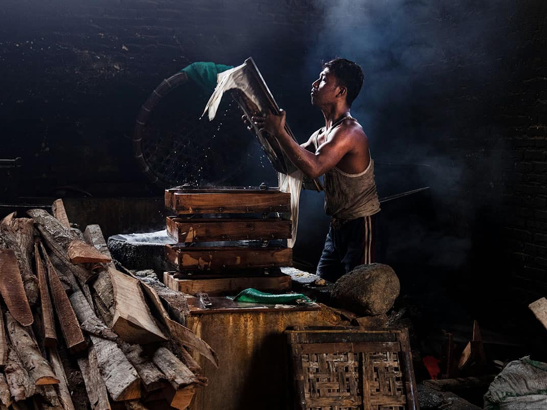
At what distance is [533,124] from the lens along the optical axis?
19.6 feet

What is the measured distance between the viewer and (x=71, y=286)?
3182 millimetres

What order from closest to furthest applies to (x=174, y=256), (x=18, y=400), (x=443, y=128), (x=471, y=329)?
(x=18, y=400) < (x=174, y=256) < (x=471, y=329) < (x=443, y=128)

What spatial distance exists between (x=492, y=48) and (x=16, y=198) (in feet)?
17.9

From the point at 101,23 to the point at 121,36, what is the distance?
32cm

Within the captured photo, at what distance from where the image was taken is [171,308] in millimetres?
3153

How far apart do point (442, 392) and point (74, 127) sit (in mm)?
5964

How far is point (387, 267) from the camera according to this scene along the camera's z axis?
3.80m

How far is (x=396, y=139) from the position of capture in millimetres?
8437

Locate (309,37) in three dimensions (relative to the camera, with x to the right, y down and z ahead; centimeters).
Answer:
(56, -259, 891)

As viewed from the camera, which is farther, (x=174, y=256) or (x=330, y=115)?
(x=330, y=115)

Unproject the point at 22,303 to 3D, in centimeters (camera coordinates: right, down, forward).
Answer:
(-121, 47, 278)

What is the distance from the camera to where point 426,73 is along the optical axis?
7.84 m

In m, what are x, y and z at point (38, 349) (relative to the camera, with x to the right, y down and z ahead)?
(-1.05, 0.64, 2.56)

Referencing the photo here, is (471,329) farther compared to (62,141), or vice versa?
(62,141)

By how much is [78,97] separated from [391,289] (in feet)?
19.2

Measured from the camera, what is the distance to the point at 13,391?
2.22 m

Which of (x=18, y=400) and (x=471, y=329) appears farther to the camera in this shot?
(x=471, y=329)

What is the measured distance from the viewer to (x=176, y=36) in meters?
8.32

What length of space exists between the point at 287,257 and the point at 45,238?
1545mm

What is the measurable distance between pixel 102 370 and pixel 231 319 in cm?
101

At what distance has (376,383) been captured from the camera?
323cm

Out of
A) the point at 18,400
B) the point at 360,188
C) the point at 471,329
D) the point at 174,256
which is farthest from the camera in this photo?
the point at 471,329
